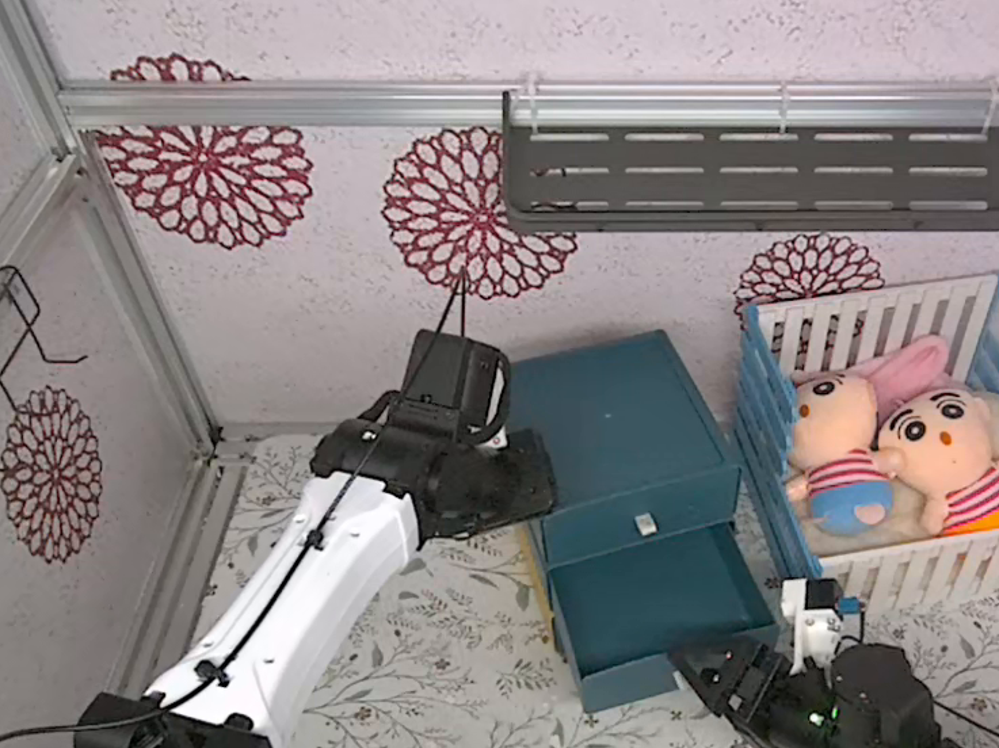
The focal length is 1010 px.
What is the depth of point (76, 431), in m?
1.02
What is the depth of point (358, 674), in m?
1.03
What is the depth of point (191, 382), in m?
1.21
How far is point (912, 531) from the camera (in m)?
1.06
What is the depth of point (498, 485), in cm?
75.2
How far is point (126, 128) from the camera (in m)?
0.98
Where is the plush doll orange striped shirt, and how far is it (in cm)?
(941, 443), 102.0 cm
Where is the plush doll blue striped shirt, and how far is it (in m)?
(853, 496), 1.038 m
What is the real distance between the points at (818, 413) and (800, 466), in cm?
5.9
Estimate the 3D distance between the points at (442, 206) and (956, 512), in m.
0.62
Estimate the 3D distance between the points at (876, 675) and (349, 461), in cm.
38.3
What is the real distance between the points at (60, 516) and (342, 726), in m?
0.35
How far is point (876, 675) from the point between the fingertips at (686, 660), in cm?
21.0
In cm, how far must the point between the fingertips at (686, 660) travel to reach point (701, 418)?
22.8
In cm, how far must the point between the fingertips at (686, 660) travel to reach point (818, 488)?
27.6
